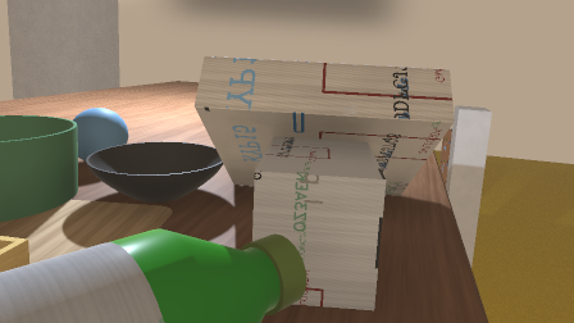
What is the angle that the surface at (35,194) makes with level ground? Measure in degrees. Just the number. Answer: 88
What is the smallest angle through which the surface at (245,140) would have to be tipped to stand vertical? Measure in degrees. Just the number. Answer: 55
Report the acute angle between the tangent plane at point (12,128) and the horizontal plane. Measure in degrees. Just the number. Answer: 90
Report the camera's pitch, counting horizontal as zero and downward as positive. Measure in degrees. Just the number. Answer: 15
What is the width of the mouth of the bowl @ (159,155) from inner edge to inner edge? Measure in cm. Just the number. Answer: 10.6
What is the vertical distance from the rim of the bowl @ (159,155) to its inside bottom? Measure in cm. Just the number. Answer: 2.8
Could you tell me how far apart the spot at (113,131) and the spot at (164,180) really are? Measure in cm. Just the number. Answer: 14.6
